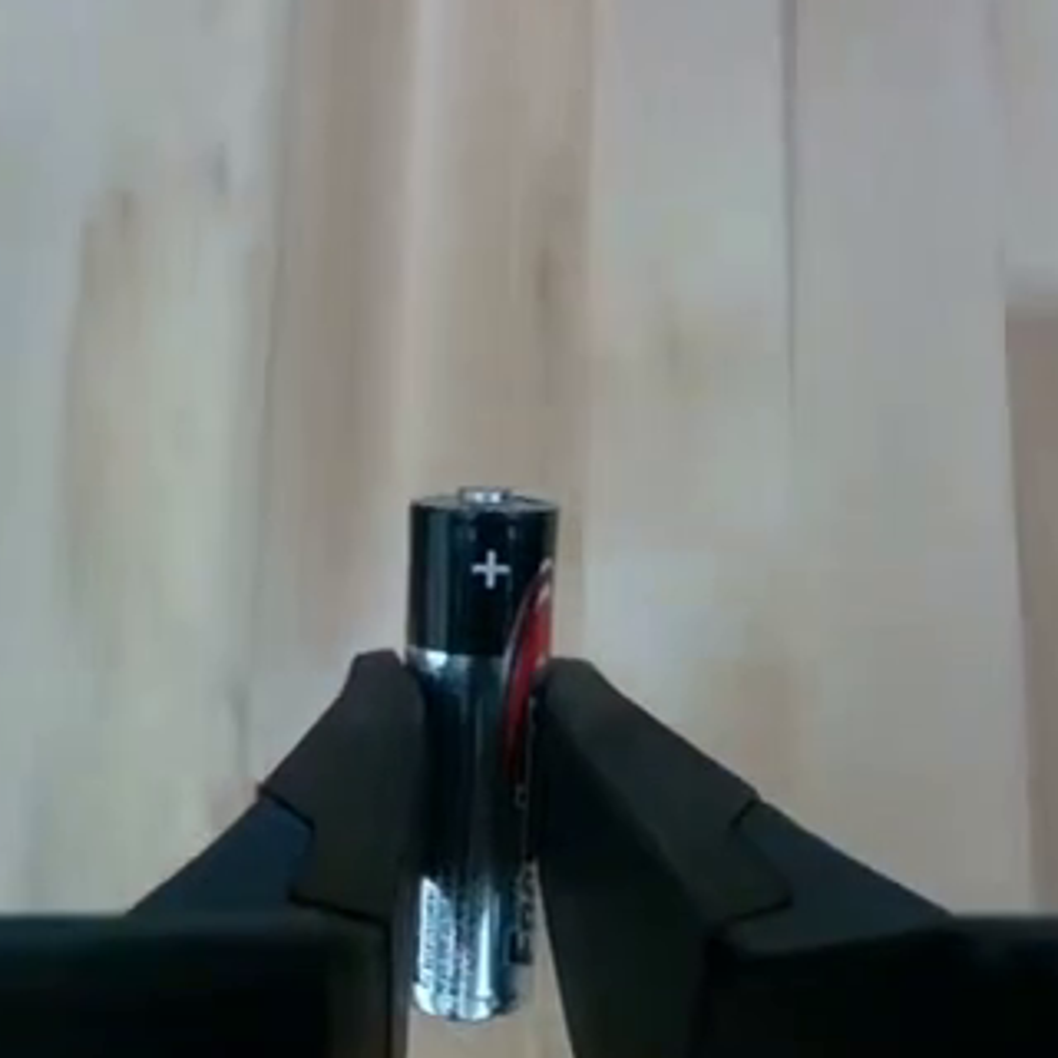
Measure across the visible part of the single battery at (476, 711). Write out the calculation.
True span ~ 4.7 cm
Endpoints: (464, 1020), (485, 491)
Apparent span = sqrt((485 - 464)**2 + (1020 - 491)**2) = 529 px
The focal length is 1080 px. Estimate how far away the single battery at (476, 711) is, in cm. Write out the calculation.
Depth = focal length * true span / apparent span = 1080 * 4.7 / 529 = 9.6 cm
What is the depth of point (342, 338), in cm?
25.6
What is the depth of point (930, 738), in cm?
21.2
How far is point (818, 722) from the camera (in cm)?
21.7
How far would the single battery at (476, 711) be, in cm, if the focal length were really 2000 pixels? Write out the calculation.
Depth = focal length * true span / apparent span = 2000 * 4.7 / 529 = 17.8 cm
